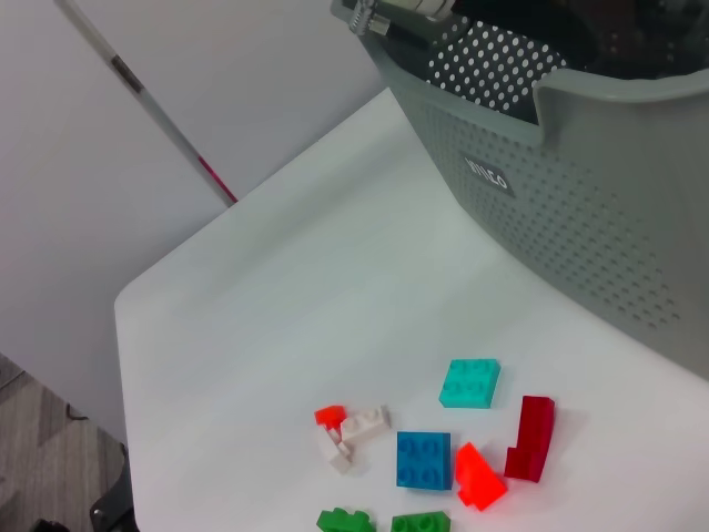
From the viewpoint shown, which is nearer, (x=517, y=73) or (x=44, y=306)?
(x=517, y=73)

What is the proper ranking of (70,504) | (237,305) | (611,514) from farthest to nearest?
(70,504), (237,305), (611,514)

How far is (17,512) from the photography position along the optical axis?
79.52 inches

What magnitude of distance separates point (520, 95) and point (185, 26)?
1.248ft

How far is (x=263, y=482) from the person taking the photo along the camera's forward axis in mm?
461

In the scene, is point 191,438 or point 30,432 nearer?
point 191,438

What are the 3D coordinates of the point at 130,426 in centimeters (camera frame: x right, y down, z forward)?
(-19.9, 14.3, 60.4)

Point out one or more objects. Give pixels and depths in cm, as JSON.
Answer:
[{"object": "bin", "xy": [598, 212], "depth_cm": 29.6}, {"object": "blocks", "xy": [423, 459], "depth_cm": 38.0}]

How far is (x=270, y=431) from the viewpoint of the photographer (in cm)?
49.4

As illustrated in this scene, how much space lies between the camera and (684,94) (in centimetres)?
19.9

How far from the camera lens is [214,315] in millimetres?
659

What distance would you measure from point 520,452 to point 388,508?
0.087 meters

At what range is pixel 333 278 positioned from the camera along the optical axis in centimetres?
59.0

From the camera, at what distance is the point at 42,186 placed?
0.775 metres

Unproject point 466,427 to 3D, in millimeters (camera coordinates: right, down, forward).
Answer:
(67, 96, 401)

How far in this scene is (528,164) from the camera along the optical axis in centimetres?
32.1

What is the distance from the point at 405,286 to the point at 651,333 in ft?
0.711

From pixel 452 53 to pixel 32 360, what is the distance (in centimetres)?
67.2
